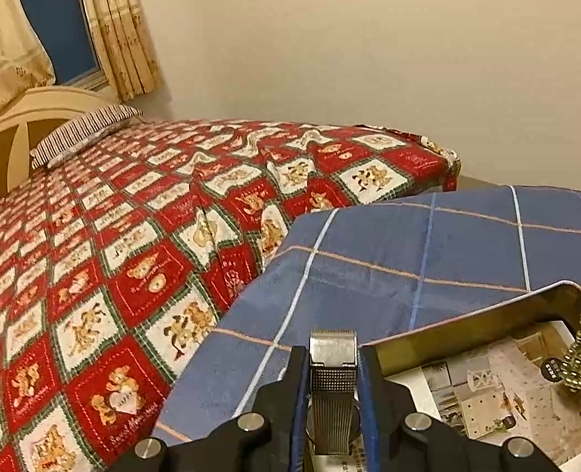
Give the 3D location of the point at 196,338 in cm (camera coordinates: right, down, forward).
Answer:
(-8.4, 8.8, 28.0)

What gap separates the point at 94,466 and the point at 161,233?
281mm

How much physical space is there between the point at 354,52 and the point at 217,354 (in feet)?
4.94

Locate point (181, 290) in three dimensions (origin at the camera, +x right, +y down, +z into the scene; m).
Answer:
(-0.108, 0.051, 0.321)

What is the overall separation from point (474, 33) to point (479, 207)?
1.08m

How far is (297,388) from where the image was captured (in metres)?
0.09

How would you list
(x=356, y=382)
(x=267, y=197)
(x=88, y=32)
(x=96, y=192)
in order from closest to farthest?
(x=356, y=382) → (x=267, y=197) → (x=96, y=192) → (x=88, y=32)

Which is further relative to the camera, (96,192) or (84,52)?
(84,52)

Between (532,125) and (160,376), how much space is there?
1347mm

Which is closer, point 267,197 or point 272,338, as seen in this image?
point 272,338

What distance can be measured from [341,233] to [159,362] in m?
0.20

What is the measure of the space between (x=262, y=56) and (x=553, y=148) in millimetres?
1578

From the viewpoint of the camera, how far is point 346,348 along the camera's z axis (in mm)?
112

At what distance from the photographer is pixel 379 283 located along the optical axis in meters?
0.26

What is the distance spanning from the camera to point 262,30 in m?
1.66

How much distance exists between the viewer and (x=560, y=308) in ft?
0.57

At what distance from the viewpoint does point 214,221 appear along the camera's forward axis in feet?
1.30

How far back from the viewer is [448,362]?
0.19 m

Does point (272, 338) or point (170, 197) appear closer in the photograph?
point (272, 338)

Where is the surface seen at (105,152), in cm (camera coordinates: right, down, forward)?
(-74.7, -34.7, 118.8)

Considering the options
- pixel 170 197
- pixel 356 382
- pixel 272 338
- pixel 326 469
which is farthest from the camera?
pixel 170 197

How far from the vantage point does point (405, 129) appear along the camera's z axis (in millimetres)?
1425

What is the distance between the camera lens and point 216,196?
1.478 feet
